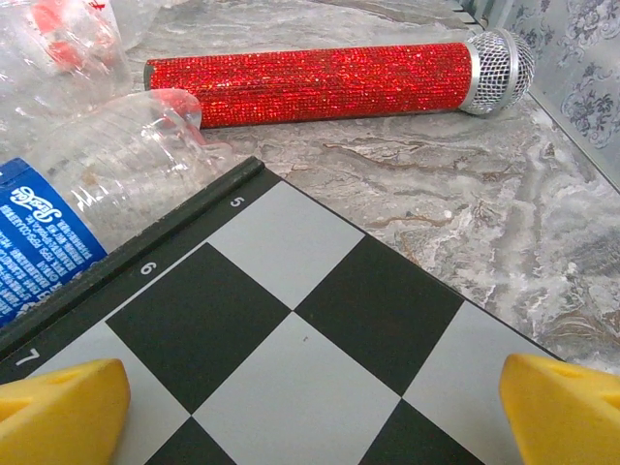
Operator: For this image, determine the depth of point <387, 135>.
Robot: 23.8 centimeters from the camera.
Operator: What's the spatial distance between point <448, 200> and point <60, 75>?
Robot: Approximately 24.9 centimeters.
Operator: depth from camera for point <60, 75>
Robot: Estimated at 23.7 centimeters.
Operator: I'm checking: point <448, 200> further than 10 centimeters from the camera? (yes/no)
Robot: Yes.
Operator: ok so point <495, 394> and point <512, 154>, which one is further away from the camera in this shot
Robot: Looks like point <512, 154>.
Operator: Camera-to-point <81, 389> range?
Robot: Somewhere near 7.7 centimeters.
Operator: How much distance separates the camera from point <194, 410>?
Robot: I'd estimate 9.8 centimeters.
